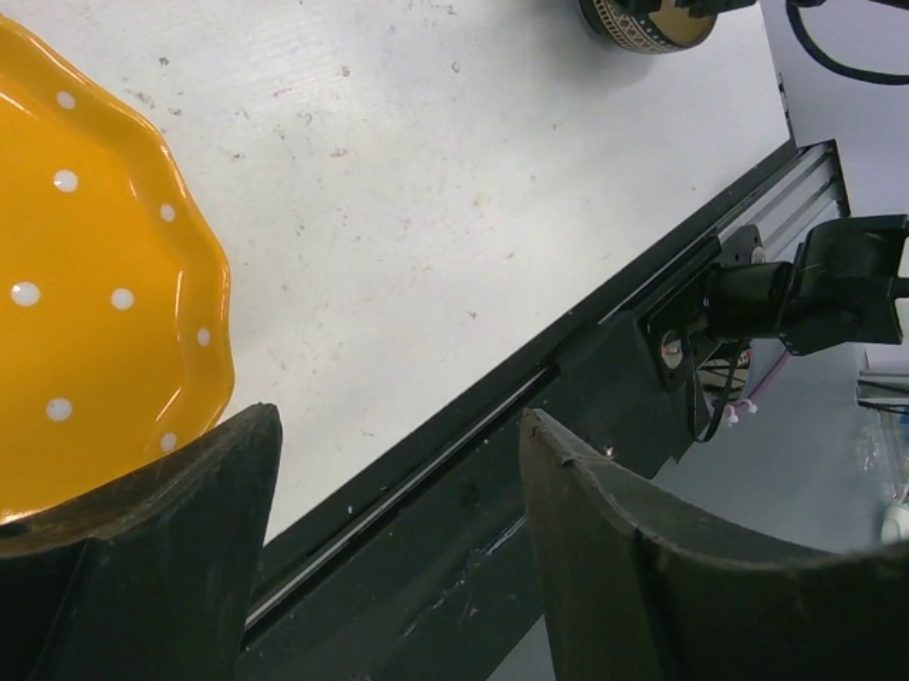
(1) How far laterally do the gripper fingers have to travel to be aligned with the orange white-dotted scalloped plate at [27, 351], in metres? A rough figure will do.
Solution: left: 0.13 m
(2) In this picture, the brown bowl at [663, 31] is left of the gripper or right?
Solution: right
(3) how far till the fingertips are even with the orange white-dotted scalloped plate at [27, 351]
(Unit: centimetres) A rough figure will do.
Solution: approximately 5 cm
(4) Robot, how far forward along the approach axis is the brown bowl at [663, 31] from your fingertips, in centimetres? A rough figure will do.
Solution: approximately 33 cm
